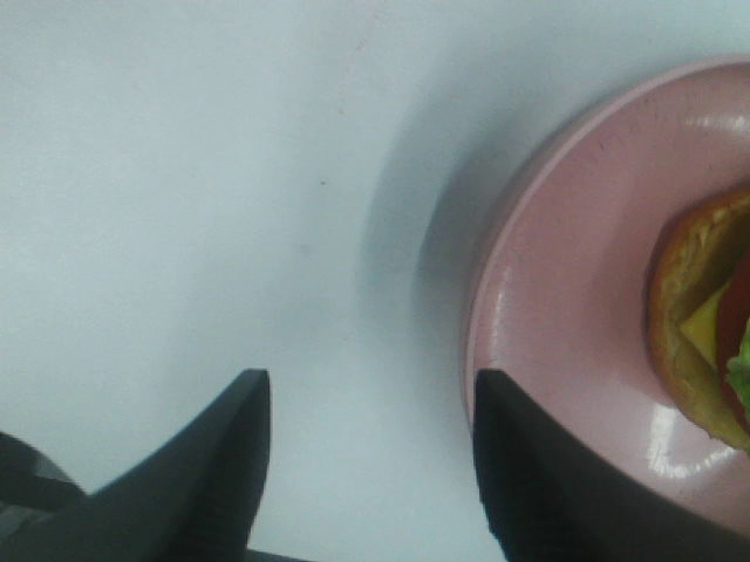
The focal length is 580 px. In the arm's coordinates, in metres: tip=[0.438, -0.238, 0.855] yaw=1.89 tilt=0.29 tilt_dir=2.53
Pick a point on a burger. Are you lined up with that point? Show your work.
Burger: pixel (709, 317)
Going straight down, the gripper lands at: (309, 297)
Gap right in the image ≈ 0.131 m
Gap up in the image ≈ -0.003 m
Image right, in the arm's axes = (cos(yaw), sin(yaw)) = (cos(1.89), sin(1.89)) = (-0.314, 0.949)
Image up, in the arm's axes = (-sin(yaw), cos(yaw)) = (-0.949, -0.314)
Move = gap right * image right + gap up * image up = 0.131 * (-0.314, 0.949) + (-0.003) * (-0.949, -0.314) = (-0.038, 0.125) m
Goal = tip + move = (0.438, -0.238) + (-0.038, 0.125) = (0.400, -0.113) m
Length of the move = sqrt((-0.038)^2 + 0.125^2) = 0.131 m
Lined up (within 0.02 m)? 0.131 >= 0.02, so no
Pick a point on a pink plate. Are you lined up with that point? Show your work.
Pink plate: pixel (574, 305)
Going straight down, the gripper lands at: (309, 297)
Gap right in the image ≈ 0.105 m
Gap up in the image ≈ -0.008 m
Image right, in the arm's axes = (cos(yaw), sin(yaw)) = (cos(1.89), sin(1.89)) = (-0.314, 0.949)
Image up, in the arm's axes = (-sin(yaw), cos(yaw)) = (-0.949, -0.314)
Move = gap right * image right + gap up * image up = 0.105 * (-0.314, 0.949) + (-0.008) * (-0.949, -0.314) = (-0.025, 0.102) m
Goal = tip + move = (0.438, -0.238) + (-0.025, 0.102) = (0.413, -0.136) m
Length of the move = sqrt((-0.025)^2 + 0.102^2) = 0.105 m
Lined up (within 0.02 m)? 0.105 >= 0.02, so no
